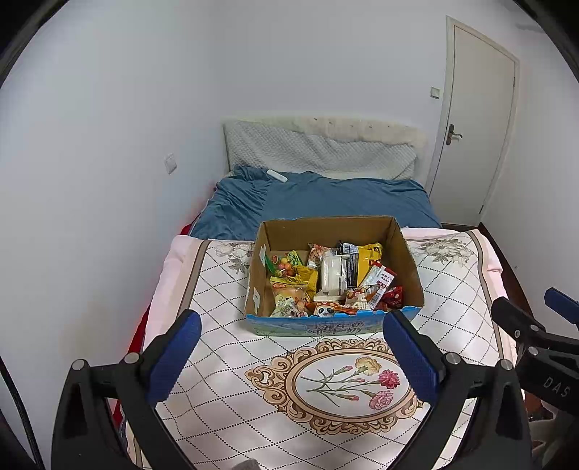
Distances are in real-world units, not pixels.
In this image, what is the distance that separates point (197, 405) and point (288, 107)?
164.7 cm

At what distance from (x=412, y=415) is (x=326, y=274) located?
0.350 meters

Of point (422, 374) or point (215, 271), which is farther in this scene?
point (215, 271)

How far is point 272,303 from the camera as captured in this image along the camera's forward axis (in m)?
0.494

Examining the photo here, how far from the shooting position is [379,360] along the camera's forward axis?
0.378m

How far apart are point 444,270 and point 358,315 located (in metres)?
0.266

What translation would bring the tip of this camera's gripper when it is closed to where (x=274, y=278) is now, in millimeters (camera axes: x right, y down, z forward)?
(-35, 39, 356)

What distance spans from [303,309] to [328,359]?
0.120 metres

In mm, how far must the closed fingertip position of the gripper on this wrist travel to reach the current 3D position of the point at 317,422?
304

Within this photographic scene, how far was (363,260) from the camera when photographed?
1.630ft

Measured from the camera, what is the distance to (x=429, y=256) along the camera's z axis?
1.536 feet

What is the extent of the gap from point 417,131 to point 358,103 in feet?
1.600

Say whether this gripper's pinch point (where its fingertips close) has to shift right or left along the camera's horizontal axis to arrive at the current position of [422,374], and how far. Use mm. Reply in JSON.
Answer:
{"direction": "right", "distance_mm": 53}

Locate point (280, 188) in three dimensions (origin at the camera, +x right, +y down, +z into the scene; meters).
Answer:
(-0.066, -0.371, 1.453)

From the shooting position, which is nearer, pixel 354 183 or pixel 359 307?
pixel 359 307

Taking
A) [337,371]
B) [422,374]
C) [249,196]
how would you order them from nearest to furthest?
[422,374] → [337,371] → [249,196]

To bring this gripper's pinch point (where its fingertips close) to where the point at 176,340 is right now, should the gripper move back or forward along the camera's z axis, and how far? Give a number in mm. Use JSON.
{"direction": "back", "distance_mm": 48}

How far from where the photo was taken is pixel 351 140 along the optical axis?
1415 mm

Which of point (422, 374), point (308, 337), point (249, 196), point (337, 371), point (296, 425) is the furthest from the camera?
point (249, 196)

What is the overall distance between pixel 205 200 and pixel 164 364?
138.4 cm

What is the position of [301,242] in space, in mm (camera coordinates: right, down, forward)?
(27, -6, 571)

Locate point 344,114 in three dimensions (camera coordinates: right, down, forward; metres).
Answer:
(0.377, -0.912, 1.346)

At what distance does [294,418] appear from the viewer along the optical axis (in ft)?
0.954

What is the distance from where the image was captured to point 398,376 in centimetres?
34.2

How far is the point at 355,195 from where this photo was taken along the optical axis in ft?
4.533

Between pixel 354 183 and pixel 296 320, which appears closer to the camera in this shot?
pixel 296 320

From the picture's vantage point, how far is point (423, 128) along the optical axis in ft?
4.243
